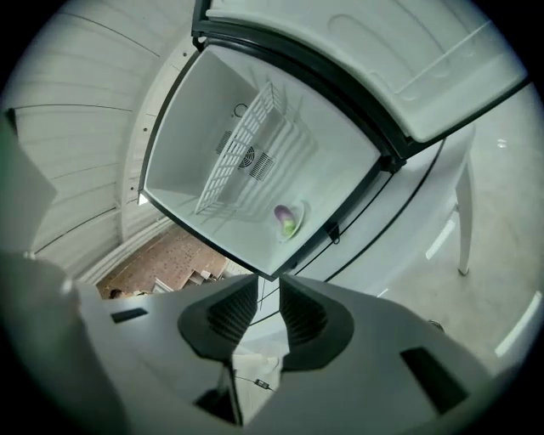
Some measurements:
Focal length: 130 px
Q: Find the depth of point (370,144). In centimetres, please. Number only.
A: 19.1
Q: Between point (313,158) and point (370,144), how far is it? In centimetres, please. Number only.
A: 22.1
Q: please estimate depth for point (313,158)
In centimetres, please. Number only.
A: 39.9
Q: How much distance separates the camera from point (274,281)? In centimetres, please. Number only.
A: 38.5
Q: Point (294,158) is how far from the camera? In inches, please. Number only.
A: 16.0
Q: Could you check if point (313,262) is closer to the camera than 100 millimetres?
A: no
